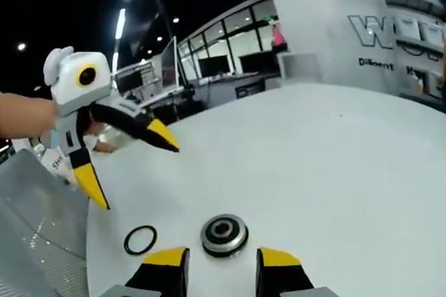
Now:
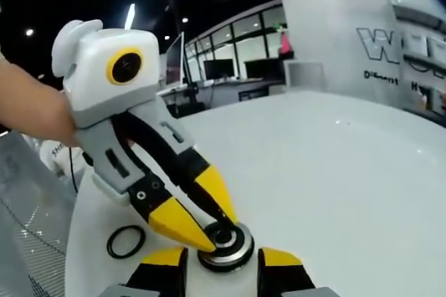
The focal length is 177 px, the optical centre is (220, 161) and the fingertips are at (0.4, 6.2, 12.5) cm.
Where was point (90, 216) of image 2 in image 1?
[105, 218]
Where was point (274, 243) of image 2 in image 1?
[272, 243]
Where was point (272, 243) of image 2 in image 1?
[270, 243]
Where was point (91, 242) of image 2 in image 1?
[109, 241]
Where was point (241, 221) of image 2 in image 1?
[236, 215]
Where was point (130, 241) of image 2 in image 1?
[145, 239]
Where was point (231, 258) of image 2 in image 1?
[229, 245]
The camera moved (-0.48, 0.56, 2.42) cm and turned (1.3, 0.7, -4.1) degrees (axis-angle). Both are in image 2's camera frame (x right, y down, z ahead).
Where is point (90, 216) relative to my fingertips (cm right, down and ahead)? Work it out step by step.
Same point in image 1: (105, 218)
Lens distortion: too large to triangulate
Depth by eye ≈ 18.6 cm
Right of the camera ≈ -17.7 cm
Down from the camera ≈ 7.4 cm
From the fingertips = (right, down, depth) - fingertips = (-17.7, 7.4, 18.6) - (0.4, 6.2, 12.5) = (-18.1, 1.2, 6.1) cm
Would closing now pinch that exact spot? no
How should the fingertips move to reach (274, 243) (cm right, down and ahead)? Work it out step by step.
Same point in image 1: (272, 243)
Lens distortion: too large to triangulate
Depth by eye ≈ 13.1 cm
Right of the camera ≈ 4.5 cm
Down from the camera ≈ 6.7 cm
From the fingertips = (right, down, depth) - fingertips = (4.5, 6.7, 13.1) - (0.4, 6.2, 12.5) = (4.1, 0.5, 0.6) cm
Would closing now pinch that exact spot? maybe
